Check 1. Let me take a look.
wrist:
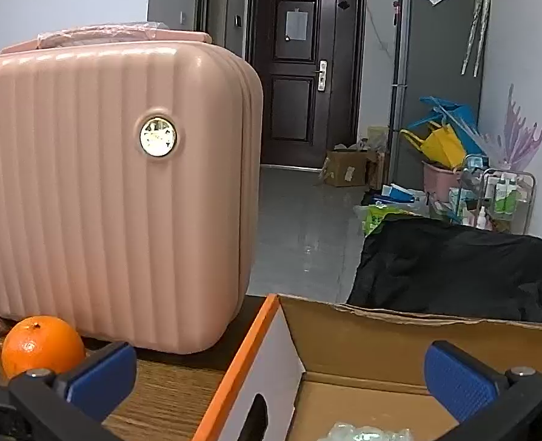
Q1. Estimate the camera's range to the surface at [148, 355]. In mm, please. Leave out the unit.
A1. 349

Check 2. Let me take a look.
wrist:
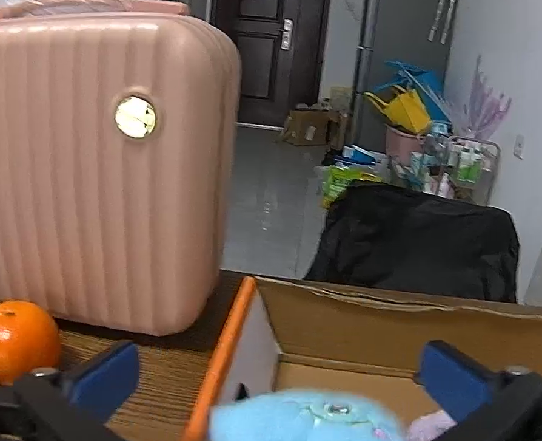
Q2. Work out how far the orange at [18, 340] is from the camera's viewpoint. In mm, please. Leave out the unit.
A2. 258

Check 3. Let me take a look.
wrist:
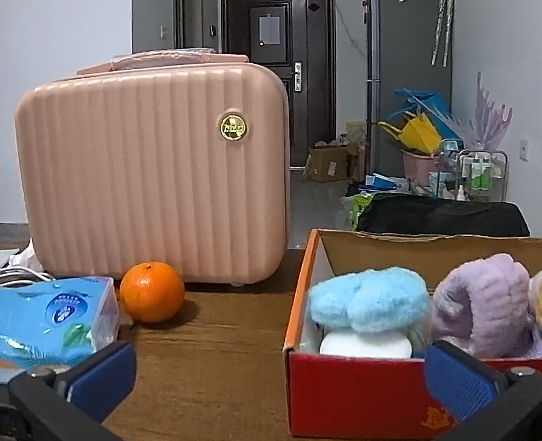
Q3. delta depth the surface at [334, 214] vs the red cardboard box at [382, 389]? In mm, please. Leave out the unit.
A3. 3132

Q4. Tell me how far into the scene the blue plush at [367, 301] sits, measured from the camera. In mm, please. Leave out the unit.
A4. 285

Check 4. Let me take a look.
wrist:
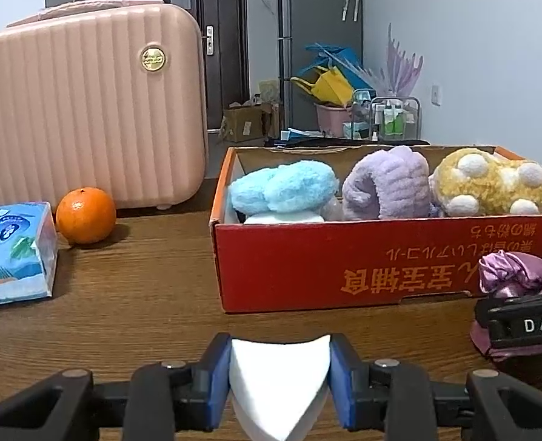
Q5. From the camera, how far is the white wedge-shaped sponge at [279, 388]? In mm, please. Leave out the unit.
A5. 123

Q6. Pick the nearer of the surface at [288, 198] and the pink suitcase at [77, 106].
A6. surface at [288, 198]

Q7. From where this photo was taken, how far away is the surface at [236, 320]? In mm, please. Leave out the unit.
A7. 320

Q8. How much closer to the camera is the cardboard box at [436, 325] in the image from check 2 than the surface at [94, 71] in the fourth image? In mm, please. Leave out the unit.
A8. 135

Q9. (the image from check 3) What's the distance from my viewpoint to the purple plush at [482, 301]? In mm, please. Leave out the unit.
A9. 299

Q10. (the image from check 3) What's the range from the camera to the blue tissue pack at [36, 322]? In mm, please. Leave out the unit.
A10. 321

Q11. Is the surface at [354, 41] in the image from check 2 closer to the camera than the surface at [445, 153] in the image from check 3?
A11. No.

